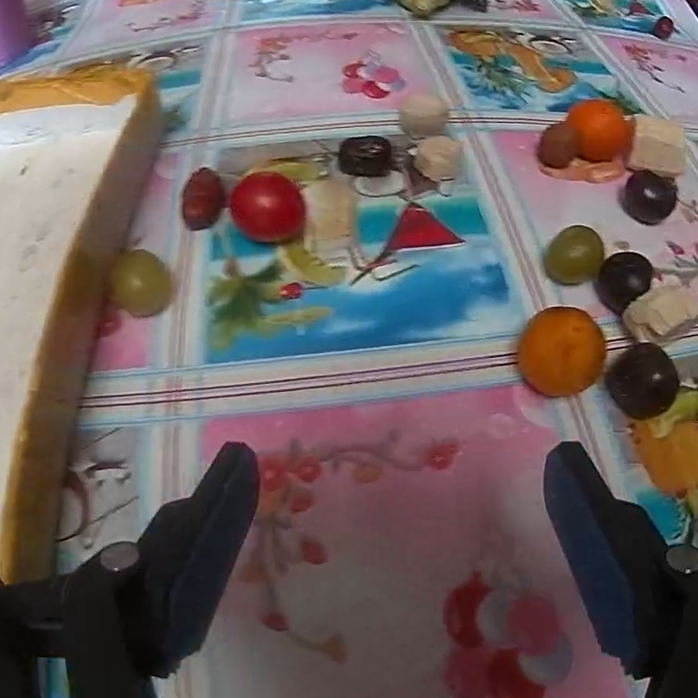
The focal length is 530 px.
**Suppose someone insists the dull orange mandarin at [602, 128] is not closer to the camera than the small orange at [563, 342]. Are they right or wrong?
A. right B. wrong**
A.

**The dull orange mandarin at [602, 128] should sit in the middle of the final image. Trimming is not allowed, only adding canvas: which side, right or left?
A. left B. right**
B.

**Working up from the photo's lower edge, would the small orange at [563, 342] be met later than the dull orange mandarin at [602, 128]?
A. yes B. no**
B.

